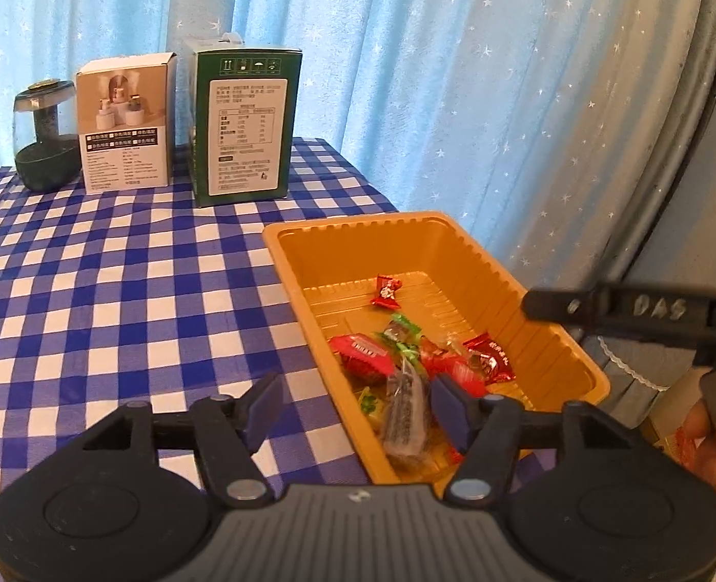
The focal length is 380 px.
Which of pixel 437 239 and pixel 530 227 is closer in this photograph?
pixel 437 239

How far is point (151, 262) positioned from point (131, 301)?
60mm

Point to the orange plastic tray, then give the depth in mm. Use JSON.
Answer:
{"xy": [477, 249], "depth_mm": 384}

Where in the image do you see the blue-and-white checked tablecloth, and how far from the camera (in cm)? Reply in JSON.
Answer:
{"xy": [87, 296], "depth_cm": 31.0}

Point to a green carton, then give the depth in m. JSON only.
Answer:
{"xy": [244, 126], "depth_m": 0.417}

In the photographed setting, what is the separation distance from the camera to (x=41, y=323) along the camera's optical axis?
272 mm

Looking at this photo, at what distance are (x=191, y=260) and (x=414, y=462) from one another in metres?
0.295

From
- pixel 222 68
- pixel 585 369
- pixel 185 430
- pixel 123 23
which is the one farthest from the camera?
pixel 123 23

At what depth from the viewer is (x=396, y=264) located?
0.422 meters

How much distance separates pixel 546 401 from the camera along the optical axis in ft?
1.004

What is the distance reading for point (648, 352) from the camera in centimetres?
91.5

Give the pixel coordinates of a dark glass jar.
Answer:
(44, 136)

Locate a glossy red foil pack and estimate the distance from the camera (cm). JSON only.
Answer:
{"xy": [363, 355], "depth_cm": 27.1}

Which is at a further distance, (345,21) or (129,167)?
(345,21)

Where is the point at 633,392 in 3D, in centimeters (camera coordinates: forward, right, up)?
(96.6, 88.5, -32.7)

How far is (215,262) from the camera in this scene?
1.264ft

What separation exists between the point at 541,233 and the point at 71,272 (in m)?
1.165

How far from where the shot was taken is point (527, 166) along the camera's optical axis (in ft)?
2.999

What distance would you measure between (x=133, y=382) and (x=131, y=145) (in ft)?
1.141

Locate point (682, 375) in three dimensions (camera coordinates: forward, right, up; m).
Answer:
(0.874, 1.040, -0.273)

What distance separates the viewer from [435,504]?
2.22 inches

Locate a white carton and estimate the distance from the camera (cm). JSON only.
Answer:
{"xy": [123, 126], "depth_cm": 41.2}

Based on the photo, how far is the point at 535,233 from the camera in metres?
1.087
